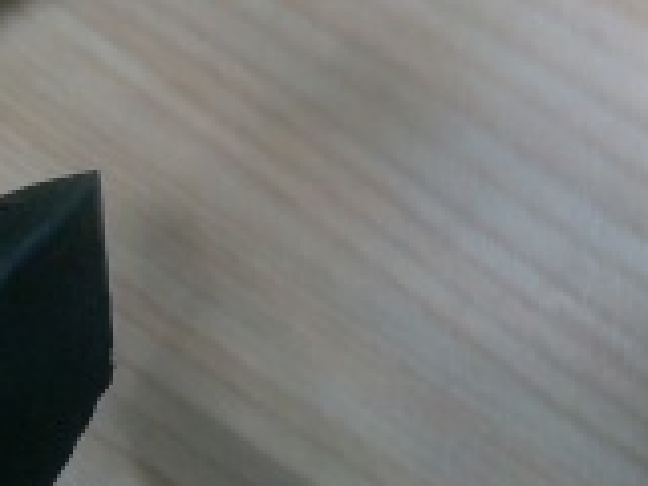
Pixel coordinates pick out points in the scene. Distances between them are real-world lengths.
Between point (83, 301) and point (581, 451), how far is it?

roughly 5.8cm

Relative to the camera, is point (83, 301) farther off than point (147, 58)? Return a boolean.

false

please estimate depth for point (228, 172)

roughly 12.2cm

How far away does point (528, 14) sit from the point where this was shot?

roughly 12.8cm

